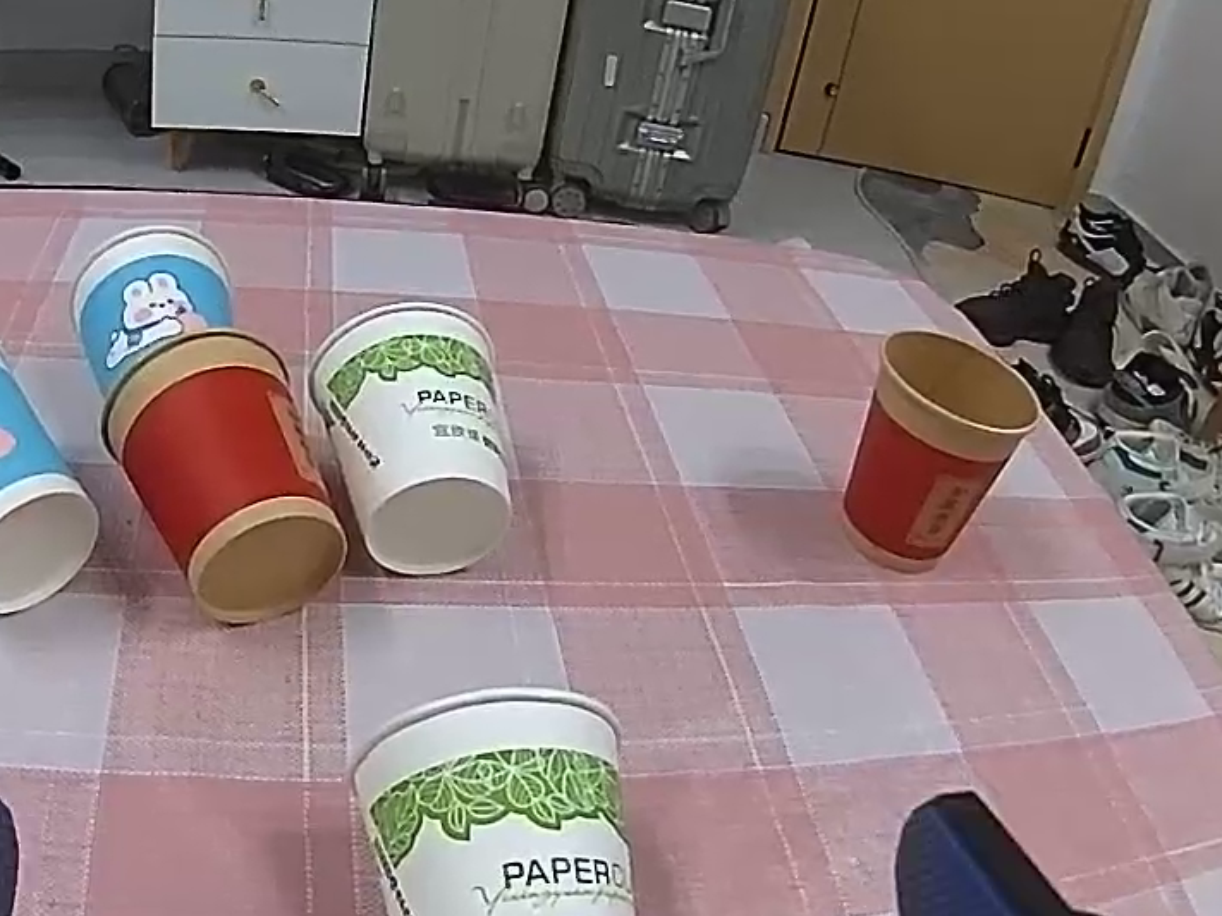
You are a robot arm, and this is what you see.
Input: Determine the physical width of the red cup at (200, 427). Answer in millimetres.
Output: ~60mm.
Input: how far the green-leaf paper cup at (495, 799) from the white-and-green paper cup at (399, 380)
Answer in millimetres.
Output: ~185mm.
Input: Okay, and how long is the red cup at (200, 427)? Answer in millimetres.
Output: ~105mm.
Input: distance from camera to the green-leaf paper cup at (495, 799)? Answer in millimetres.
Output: ~247mm.
